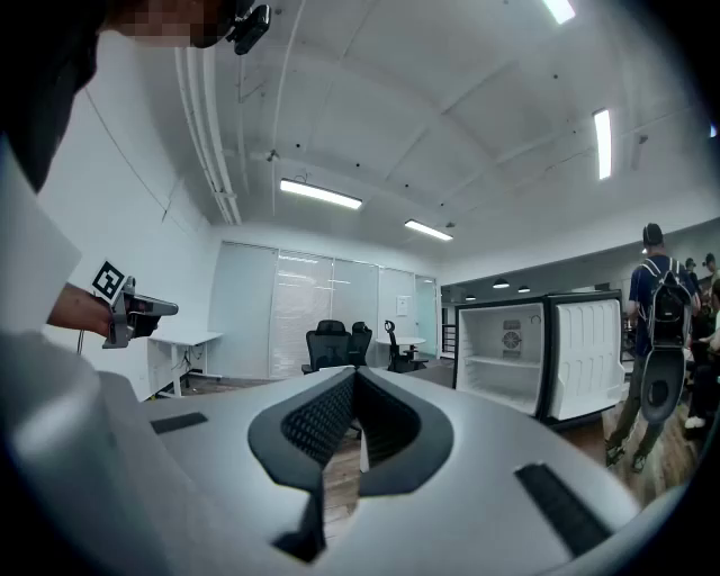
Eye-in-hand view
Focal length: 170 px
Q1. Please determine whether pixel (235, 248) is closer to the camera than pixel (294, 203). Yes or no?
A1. Yes.

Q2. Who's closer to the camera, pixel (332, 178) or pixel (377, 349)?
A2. pixel (332, 178)

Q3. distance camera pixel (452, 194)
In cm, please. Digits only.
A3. 307

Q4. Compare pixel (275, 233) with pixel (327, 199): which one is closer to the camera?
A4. pixel (327, 199)

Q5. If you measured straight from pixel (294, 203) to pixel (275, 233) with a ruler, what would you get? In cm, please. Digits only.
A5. 80

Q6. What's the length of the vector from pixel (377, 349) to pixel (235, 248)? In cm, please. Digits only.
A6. 353

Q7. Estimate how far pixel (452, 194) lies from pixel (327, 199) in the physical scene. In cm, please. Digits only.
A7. 263

